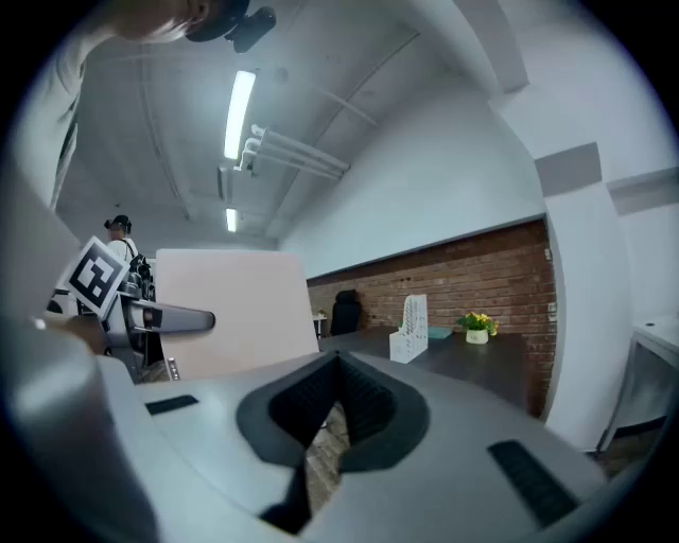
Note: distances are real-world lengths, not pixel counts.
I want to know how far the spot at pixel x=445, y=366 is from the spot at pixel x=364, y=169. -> 2.06 m
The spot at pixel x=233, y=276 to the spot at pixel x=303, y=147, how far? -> 2.20 m
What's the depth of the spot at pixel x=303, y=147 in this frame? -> 1.72 m
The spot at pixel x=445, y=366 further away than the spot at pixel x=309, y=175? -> no
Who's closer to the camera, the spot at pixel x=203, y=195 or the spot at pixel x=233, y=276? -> the spot at pixel x=233, y=276
